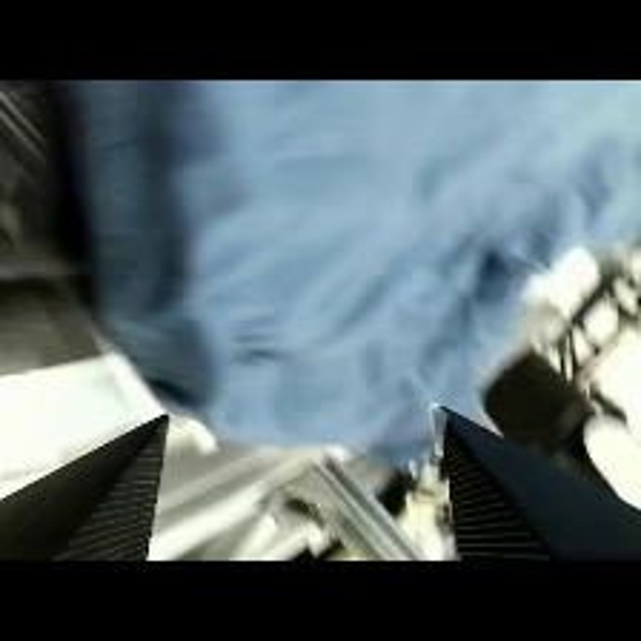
The distance between the lens and the surface at (150,253) is 164 millimetres.
Comparing the surface at (98,525) with the surface at (562,453), the nearer to the camera is the surface at (98,525).
The vector from the surface at (639,493) to the surface at (150,253) has a length of 516 millimetres.
For the surface at (573,299) versus the surface at (522,413), the deeper object is the surface at (573,299).
The distance between the camera and the surface at (639,493) comes out to 550 millimetres.
From the lens, the surface at (527,361) is about 629 millimetres away.
